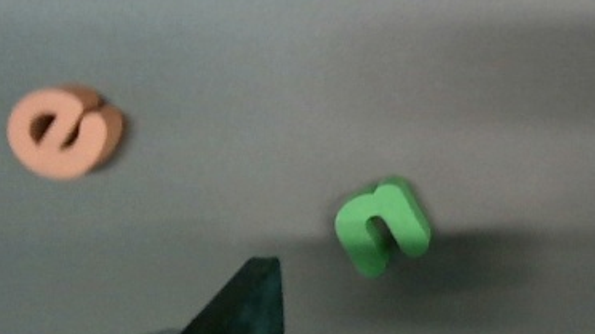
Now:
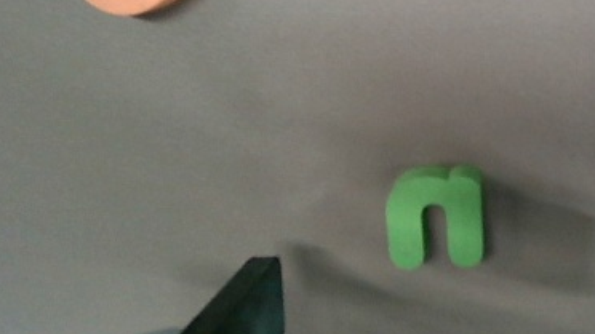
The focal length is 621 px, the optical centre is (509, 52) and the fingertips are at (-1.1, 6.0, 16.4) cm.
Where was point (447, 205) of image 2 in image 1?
[383, 213]
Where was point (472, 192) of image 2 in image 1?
[398, 195]
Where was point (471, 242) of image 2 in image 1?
[416, 236]
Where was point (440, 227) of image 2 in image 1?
[386, 233]
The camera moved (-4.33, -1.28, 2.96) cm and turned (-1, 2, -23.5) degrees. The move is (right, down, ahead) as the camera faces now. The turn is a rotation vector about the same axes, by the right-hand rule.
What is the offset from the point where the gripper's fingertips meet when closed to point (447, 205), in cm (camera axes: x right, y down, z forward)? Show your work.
Match in image 1: (383, 213)
Lens distortion: small
Without the rotation = (383, 213) rotated by (1, -2, 23.5) degrees = (309, 135)
Disparity in x = 309 - 447 = -138 px
Pixels from centre = 309 - 509 = -200 px
Depth = (focal length · move right - pixels from centre · move ahead) / disparity = (621 · (-4.33) - (-200) · 2.96) / (-138) = (-2688.93 - (-592)) / (-138) = -2096.93 / (-138) = 15.2 cm
Right of the camera = (x - centre x) · depth / focal length = (447 - 509) · 15.2 / 621 = -1.5 cm
Down from the camera = (y - centre y) · depth / focal length = (205 - 52) · 15.2 / 621 = 3.7 cm
From the fingertips = (right, down, depth) - fingertips = (-1.5, 3.7, 15.2) - (-1.1, 6.0, 16.4) = (-0.4, -2.3, -1.2) cm
Between the fingers? no
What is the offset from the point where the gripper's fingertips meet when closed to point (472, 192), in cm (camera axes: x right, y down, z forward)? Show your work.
Match in image 1: (398, 195)
Lens distortion: small
Without the rotation = (398, 195) rotated by (1, -2, 23.5) degrees = (330, 124)
Disparity in x = 330 - 472 = -142 px
Pixels from centre = 330 - 509 = -179 px
Depth = (focal length · move right - pixels from centre · move ahead) / disparity = (621 · (-4.33) - (-179) · 2.96) / (-142) = (-2688.93 - (-529.84)) / (-142) = -2159.09 / (-142) = 15.2 cm
Right of the camera = (x - centre x) · depth / focal length = (472 - 509) · 15.2 / 621 = -0.9 cm
Down from the camera = (y - centre y) · depth / focal length = (192 - 52) · 15.2 / 621 = 3.4 cm
From the fingertips = (right, down, depth) - fingertips = (-0.9, 3.4, 15.2) - (-1.1, 6.0, 16.4) = (0.2, -2.6, -1.2) cm
Between the fingers? no
